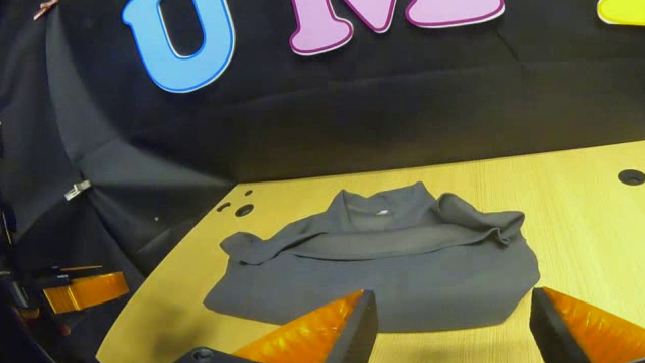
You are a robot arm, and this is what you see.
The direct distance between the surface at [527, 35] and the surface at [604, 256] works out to 38.9cm.
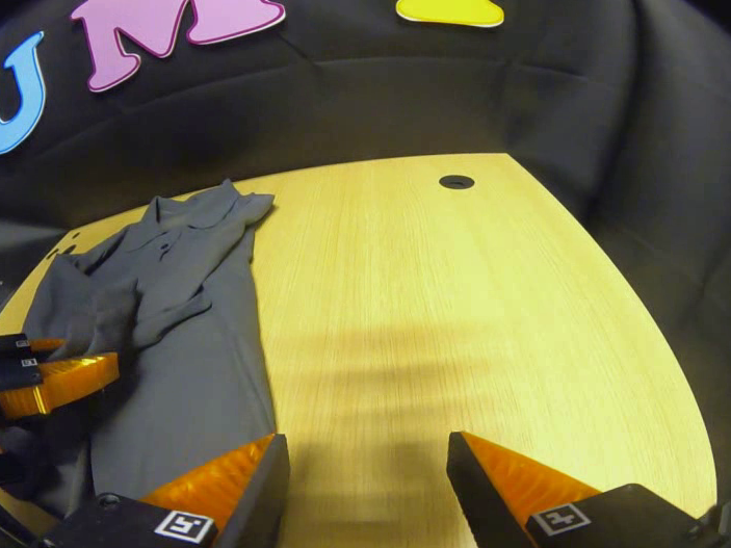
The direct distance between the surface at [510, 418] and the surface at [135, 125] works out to 72.5cm.
